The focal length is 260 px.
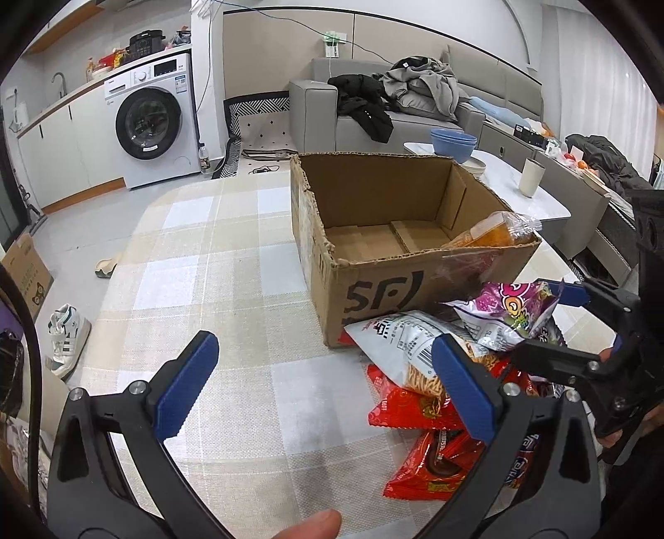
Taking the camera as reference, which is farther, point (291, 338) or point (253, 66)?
point (253, 66)

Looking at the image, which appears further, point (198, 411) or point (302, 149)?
point (302, 149)

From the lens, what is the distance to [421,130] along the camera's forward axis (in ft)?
4.71

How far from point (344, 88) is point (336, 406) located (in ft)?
5.08

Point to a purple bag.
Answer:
(511,311)

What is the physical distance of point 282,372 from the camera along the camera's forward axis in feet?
0.62

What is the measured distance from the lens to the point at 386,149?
1463 millimetres

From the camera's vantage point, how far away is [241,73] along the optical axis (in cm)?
153.8

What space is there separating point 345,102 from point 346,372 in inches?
57.22

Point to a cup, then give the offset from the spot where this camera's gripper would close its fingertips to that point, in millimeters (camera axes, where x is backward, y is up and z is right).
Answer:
[532, 176], offset (-560, 358, 782)

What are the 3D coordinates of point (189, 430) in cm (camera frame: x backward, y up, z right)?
(-14.3, -12.8, -10.3)

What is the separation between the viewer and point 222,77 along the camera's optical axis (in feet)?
4.58

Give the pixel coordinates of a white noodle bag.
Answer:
(407, 340)

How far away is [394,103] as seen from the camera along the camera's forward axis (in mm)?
1583

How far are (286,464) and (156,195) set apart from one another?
164.0 cm

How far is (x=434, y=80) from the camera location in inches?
56.06

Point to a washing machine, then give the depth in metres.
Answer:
[156, 120], 1.153 metres

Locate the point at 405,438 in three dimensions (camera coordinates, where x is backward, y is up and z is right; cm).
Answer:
(-15.1, -13.1, 5.9)

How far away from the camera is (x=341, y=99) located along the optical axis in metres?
1.25

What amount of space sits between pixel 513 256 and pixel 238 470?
0.27 meters

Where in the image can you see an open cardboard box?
[382, 286]

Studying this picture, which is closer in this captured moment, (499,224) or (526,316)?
(526,316)
